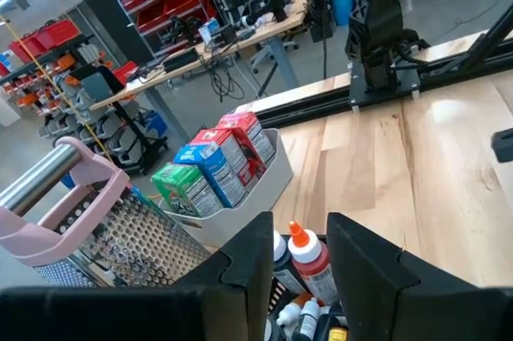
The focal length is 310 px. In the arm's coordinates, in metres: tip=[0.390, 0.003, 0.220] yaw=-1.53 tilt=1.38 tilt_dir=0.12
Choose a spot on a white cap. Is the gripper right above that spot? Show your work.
White cap: pixel (305, 254)
Spot straight below the gripper: below the picture
Error right in the picture ~ -0.032 m
Error up in the picture ~ 0.109 m
Picture right, in the arm's axes = (cos(yaw), sin(yaw)) = (cos(-1.53), sin(-1.53)) = (0.041, -0.999)
Picture up, in the arm's axes = (-sin(yaw), cos(yaw)) = (0.999, 0.041)
Move = error right * picture right + error up * picture up = -0.032 * (0.041, -0.999) + 0.109 * (0.999, 0.041) = (0.108, 0.036) m
Target = tip + move = (0.390, 0.003) + (0.108, 0.036) = (0.498, 0.039) m
Length of the move = sqrt(0.108**2 + 0.036**2) = 0.114 m
Lined up (within 0.02 m)? 0.114 >= 0.02, so no
